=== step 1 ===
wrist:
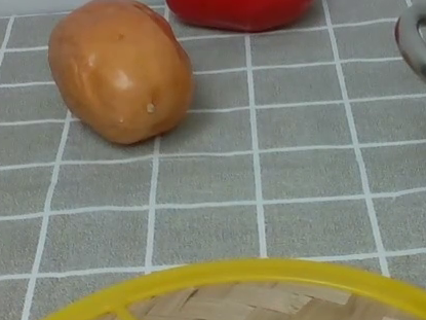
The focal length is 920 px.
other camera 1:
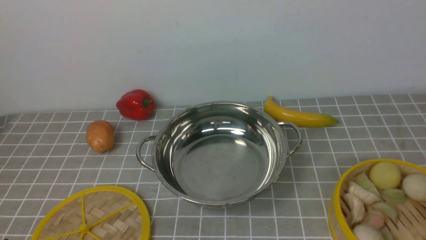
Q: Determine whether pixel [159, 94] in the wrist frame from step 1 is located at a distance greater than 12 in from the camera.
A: Yep
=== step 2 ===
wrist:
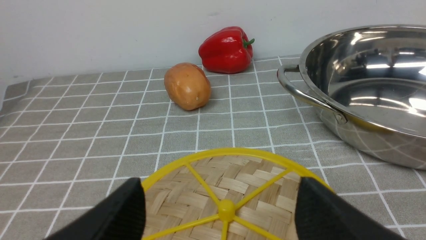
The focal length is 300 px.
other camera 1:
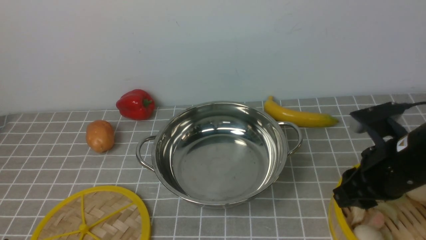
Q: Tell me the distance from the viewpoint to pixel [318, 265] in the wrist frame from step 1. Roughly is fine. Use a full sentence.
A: Pixel [318, 265] in the wrist frame from step 1 has a depth from the camera of 13 in.
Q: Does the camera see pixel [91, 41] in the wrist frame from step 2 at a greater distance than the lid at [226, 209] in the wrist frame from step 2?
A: Yep
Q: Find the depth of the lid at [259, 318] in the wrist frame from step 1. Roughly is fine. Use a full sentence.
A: In camera coordinates, the lid at [259, 318] in the wrist frame from step 1 has a depth of 12 in.
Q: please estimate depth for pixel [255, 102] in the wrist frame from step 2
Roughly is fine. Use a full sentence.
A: The scene depth at pixel [255, 102] in the wrist frame from step 2 is 17 in.
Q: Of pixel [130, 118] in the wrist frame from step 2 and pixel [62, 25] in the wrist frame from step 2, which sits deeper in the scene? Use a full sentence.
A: Measured from the camera, the farther of pixel [130, 118] in the wrist frame from step 2 and pixel [62, 25] in the wrist frame from step 2 is pixel [62, 25] in the wrist frame from step 2.
